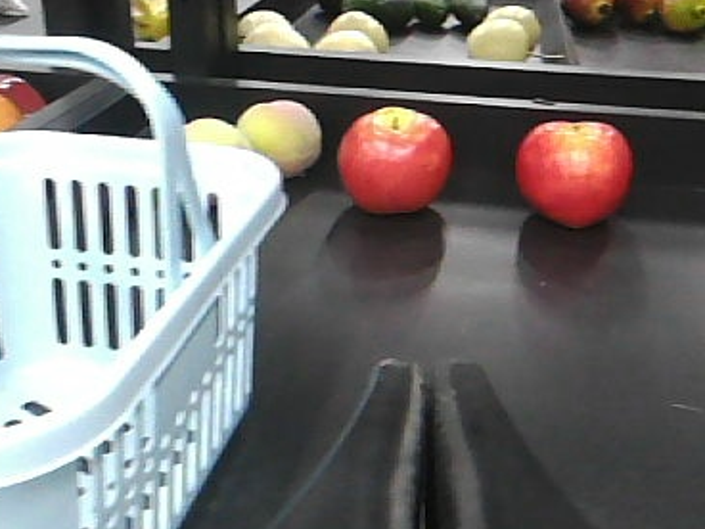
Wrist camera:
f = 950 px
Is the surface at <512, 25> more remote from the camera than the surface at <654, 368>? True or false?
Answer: true
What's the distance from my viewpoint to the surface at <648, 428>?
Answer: 56.0cm from the camera.
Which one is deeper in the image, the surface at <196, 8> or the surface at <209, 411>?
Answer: It's the surface at <196, 8>.
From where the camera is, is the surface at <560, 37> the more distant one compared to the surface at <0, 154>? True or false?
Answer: true
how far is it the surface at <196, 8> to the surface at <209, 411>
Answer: About 56.1cm apart.
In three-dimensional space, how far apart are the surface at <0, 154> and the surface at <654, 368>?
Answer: Straight line: 42.2cm.
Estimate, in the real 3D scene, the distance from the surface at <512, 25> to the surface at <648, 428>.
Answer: Approximately 67.6cm.
